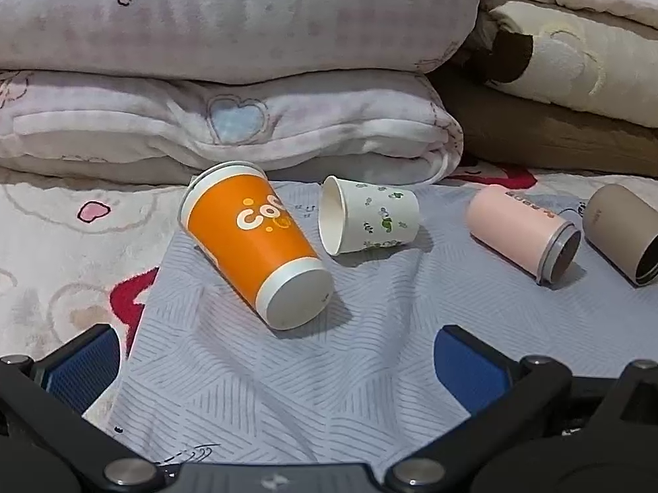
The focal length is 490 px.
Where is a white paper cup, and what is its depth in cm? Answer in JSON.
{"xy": [362, 216], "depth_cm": 41.7}
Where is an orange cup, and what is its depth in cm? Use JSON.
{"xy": [233, 213], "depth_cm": 38.0}
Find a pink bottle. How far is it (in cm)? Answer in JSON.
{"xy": [538, 239], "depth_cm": 39.8}
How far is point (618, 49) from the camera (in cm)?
57.7
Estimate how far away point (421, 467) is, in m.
0.060
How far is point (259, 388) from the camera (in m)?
0.309
